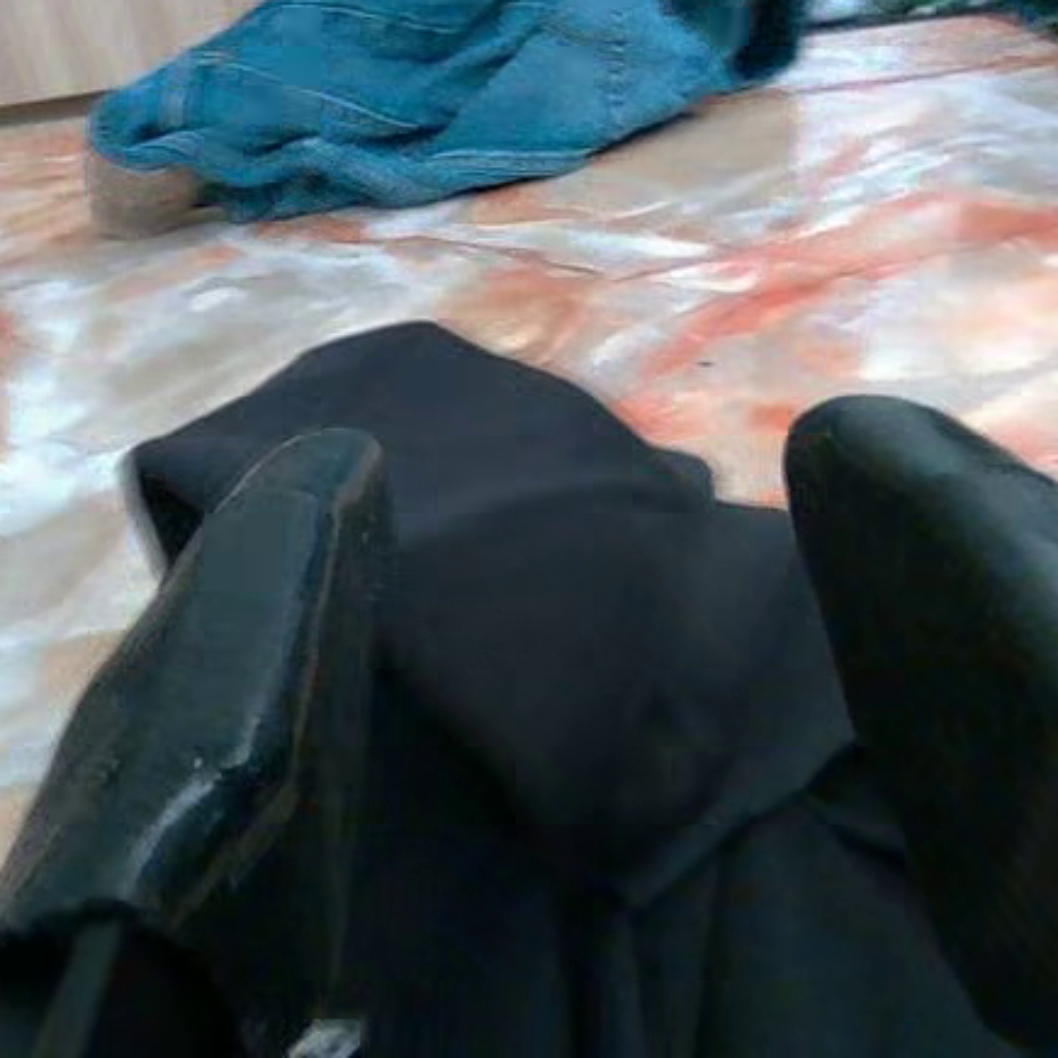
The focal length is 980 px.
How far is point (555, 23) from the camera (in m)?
0.50
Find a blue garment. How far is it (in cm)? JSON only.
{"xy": [477, 42], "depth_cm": 50.3}
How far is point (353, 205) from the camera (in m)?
0.51
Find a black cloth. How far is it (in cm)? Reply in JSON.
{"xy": [636, 850], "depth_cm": 14.0}
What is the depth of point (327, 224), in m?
0.49
